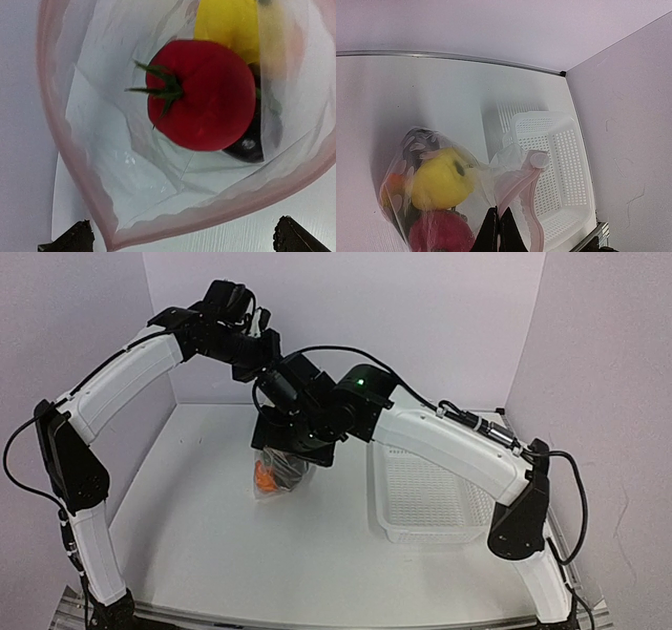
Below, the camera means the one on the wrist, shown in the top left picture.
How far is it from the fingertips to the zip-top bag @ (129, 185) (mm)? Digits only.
336
